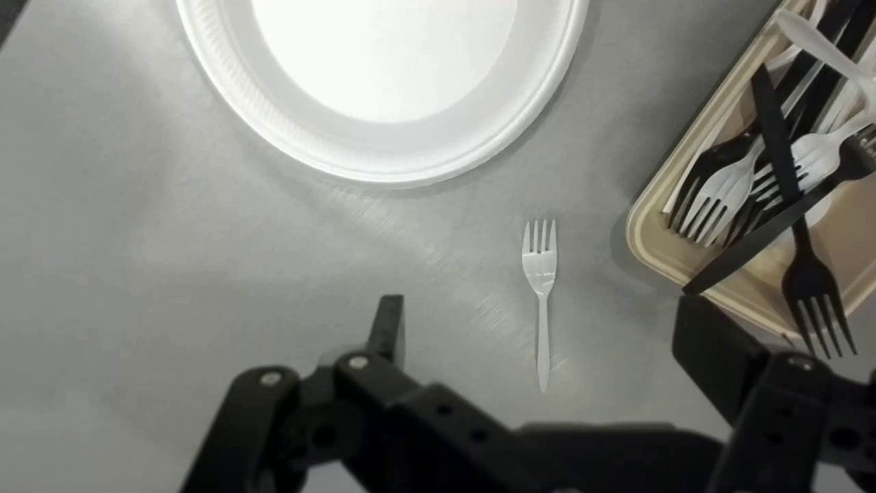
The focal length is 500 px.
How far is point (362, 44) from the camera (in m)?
0.297
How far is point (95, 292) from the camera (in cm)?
37.2
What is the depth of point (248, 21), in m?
0.293
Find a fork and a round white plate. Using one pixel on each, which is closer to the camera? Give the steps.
Fork: pixel (539, 248), depth ≈ 34.5 cm
Round white plate: pixel (391, 87), depth ≈ 30.6 cm
Depths: 30.6 < 34.5
Closer: round white plate
